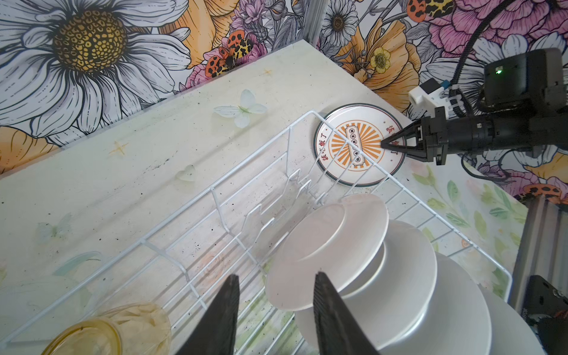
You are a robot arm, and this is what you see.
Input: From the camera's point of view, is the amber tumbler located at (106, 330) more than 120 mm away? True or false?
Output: True.
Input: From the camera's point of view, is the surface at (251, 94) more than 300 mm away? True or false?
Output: True.
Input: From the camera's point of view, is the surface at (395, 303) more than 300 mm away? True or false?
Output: False.
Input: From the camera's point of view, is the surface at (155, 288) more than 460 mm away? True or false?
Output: False.
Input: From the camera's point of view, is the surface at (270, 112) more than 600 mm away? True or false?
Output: False.
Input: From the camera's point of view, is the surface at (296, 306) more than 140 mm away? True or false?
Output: True.
